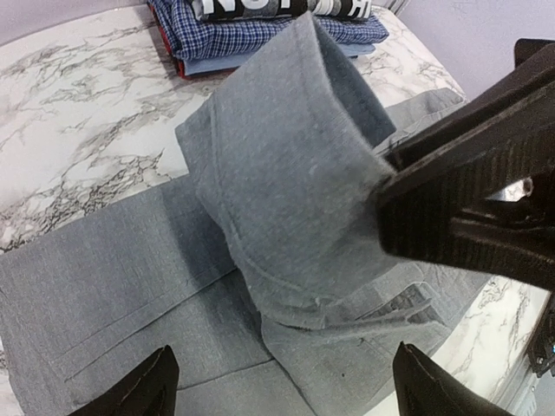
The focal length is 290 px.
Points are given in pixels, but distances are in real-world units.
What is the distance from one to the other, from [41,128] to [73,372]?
22.8 centimetres

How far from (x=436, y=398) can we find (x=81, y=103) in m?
0.349

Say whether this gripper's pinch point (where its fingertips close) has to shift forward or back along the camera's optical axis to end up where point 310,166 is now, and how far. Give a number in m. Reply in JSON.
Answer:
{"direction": "back", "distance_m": 0.031}

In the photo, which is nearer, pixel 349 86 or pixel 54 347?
pixel 349 86

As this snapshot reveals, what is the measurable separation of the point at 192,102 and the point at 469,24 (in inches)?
24.49

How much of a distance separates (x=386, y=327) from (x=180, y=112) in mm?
285

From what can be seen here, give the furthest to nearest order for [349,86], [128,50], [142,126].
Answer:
[128,50]
[142,126]
[349,86]

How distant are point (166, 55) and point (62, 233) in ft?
0.764

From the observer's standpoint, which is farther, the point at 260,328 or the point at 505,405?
the point at 505,405

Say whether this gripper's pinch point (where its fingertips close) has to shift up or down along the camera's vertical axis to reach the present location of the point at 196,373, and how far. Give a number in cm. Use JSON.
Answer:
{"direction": "down", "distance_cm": 6.6}

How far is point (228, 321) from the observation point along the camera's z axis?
211 millimetres

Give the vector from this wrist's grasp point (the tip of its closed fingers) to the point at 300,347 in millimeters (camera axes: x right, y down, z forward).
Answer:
(13, 53, 125)

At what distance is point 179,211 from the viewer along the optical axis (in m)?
0.233

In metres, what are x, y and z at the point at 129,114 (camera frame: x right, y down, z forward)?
(-0.152, -0.098, 0.252)

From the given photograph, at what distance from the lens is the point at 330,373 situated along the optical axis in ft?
0.716

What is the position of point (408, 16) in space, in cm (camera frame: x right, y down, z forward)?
(31.9, -50.2, 58.3)

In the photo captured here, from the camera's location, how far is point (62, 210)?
20.0 cm

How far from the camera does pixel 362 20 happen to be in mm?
321

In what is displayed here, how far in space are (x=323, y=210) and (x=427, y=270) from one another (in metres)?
0.258

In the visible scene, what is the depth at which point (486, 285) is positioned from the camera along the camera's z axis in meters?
0.313

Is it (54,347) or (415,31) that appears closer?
(54,347)

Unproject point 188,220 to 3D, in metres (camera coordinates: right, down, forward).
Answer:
(-0.078, 0.006, 0.232)

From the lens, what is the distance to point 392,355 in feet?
0.776

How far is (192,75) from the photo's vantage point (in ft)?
0.957

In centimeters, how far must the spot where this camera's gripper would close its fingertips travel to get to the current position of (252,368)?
13.0

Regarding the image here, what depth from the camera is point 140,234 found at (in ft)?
0.706

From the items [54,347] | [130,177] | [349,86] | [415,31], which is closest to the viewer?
[349,86]
